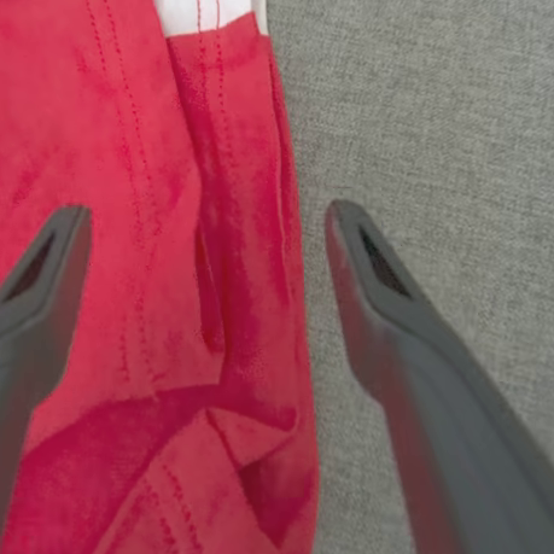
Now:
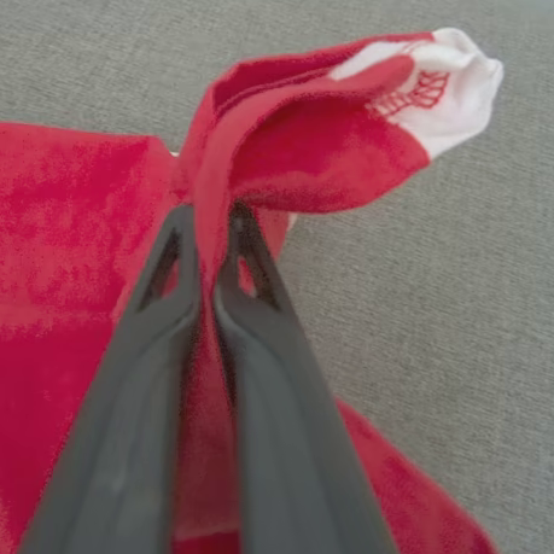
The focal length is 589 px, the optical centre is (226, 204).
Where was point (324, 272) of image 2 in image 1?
[473, 297]
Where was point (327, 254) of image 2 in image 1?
[478, 265]
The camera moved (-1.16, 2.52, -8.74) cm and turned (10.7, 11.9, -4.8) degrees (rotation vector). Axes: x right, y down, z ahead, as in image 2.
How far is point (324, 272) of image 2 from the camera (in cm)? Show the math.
In image 1: (473, 297)
Lens distortion: small
Corrected for the turn = (473, 297) rotated by (-10.7, -11.9, 4.8) degrees = (334, 421)
Disparity in y = 421 - 272 = 149 px
Pixels from centre = 421 - 204 = 217 px
Depth = (focal length × move down - pixels from centre × move ahead) / disparity = (589 × 2.52 - 217 × (-8.74)) / 149 = (1484.28 - (-1896.58)) / 149 = 3380.86 / 149 = 22.7 cm
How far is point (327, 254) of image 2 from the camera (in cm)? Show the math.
In image 1: (478, 265)
Lens distortion: small
Corrected for the turn = (478, 265) rotated by (-10.7, -11.9, 4.8) degrees = (340, 388)
Disparity in y = 388 - 254 = 134 px
Pixels from centre = 388 - 204 = 184 px
Depth = (focal length × move down - pixels from centre × move ahead) / disparity = (589 × 2.52 - 184 × (-8.74)) / 134 = (1484.28 - (-1608.16)) / 134 = 3092.44 / 134 = 23.1 cm
